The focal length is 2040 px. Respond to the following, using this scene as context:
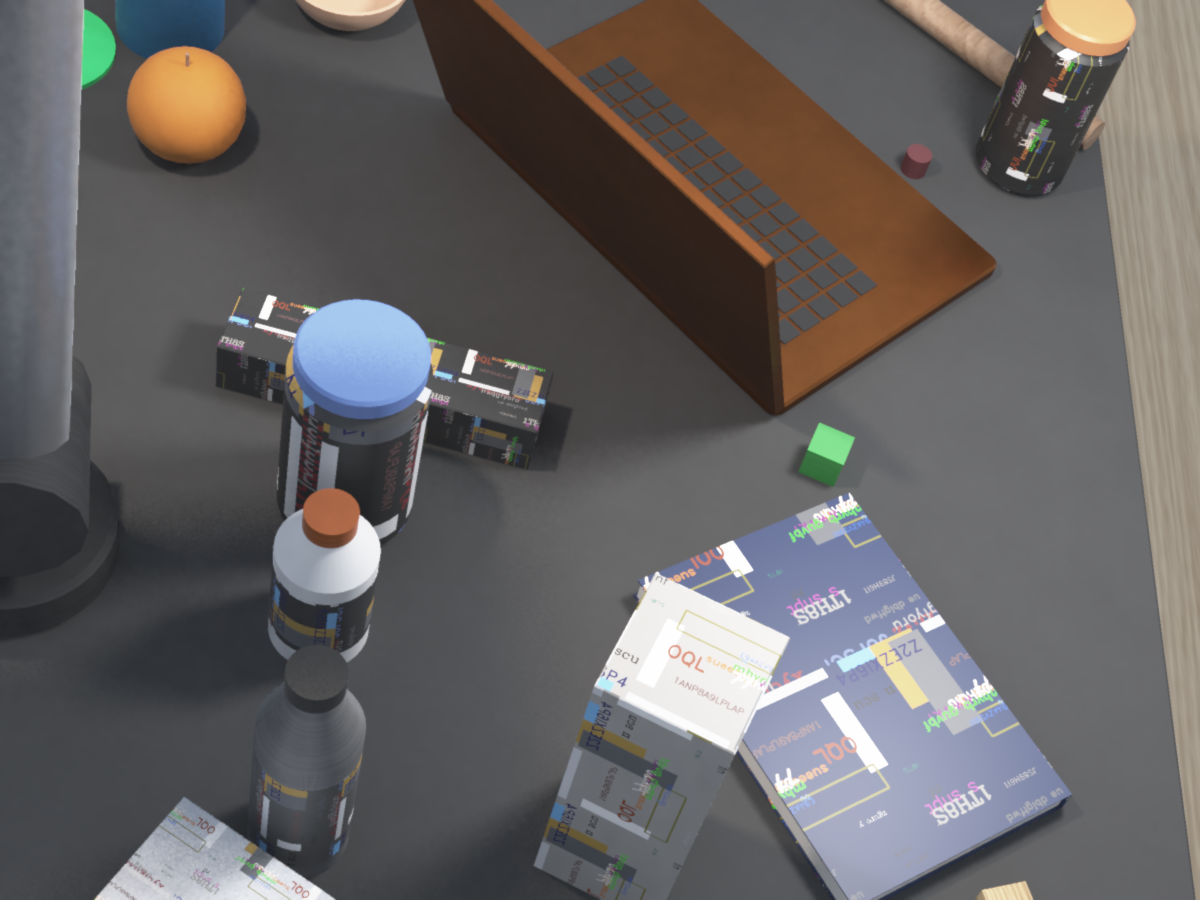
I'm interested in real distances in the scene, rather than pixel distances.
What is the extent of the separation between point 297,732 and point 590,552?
1.005ft

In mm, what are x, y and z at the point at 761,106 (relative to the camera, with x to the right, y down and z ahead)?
(117, -249, 1478)

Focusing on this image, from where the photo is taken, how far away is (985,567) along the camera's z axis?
1281 mm

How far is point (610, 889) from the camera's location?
1.09 m

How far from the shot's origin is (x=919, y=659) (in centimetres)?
121.1

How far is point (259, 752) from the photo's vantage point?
99.6 cm

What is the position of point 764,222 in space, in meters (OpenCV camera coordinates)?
(0.114, -0.157, 1.408)

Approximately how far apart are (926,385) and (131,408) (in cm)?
51.9

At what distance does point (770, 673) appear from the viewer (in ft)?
3.18

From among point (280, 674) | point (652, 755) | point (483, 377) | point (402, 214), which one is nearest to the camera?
point (652, 755)

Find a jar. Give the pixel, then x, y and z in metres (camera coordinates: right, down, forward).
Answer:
(355,411), at (-0.132, -0.021, 1.095)

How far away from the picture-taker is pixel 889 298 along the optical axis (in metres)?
1.39

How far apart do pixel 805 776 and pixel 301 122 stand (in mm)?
582

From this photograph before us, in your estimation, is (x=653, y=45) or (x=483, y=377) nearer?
(x=483, y=377)

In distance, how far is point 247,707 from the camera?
44.71 inches

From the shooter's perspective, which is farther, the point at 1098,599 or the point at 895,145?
the point at 895,145

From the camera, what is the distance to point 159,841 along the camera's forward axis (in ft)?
3.35

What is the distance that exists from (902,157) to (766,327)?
34.6 cm
